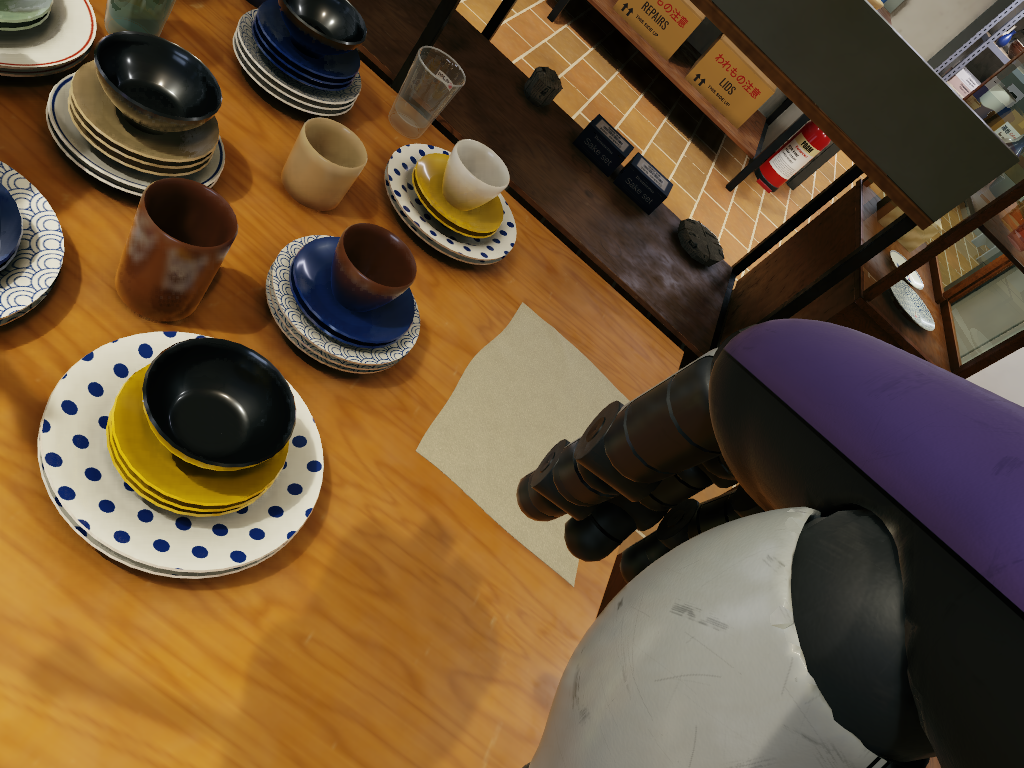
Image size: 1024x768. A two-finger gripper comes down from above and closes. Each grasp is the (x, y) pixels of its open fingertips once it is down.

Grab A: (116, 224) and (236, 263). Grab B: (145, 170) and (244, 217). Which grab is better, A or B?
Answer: A

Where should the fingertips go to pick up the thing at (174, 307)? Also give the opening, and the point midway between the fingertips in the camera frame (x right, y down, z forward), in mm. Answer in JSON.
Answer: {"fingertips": [[120, 212], [235, 263]], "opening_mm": 90, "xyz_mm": [-263, -115, 607]}

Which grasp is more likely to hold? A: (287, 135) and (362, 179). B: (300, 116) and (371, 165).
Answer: A

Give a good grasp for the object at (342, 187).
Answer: [[284, 139], [361, 187]]

